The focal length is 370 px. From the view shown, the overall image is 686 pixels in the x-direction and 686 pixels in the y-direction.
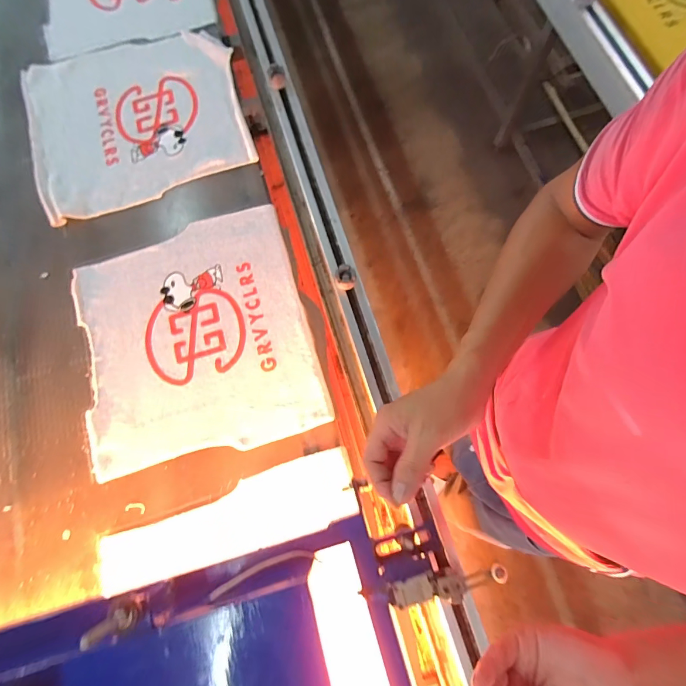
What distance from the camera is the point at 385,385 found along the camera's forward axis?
2.126 feet

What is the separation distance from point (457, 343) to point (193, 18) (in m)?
1.250

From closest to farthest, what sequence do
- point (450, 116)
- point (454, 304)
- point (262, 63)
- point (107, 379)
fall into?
point (107, 379) → point (262, 63) → point (454, 304) → point (450, 116)

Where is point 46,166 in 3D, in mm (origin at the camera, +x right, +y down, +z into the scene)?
(-630, -375, 784)

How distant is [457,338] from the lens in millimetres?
1428

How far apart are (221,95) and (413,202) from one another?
95.1 centimetres

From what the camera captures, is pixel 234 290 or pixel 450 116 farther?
pixel 450 116

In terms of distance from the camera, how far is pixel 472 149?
158.1cm

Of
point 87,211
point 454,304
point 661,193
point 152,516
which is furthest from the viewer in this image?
point 454,304

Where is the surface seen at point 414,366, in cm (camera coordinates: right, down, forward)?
(27.4, 9.1, 141.8)

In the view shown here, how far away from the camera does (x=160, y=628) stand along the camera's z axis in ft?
1.409

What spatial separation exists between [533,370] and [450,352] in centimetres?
103.3

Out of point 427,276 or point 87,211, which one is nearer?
point 87,211

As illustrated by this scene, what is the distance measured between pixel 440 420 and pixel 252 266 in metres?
0.525

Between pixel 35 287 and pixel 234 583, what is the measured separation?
2.218ft

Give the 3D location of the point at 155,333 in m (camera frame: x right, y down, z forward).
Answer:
(-0.352, -0.018, 0.690)

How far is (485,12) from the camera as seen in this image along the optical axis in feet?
5.430

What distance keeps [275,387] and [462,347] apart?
1.289 ft

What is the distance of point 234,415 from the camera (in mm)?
648

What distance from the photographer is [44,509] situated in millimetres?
618

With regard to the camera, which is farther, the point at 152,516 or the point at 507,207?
the point at 507,207

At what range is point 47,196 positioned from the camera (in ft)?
2.505

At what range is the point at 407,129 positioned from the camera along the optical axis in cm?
163.5
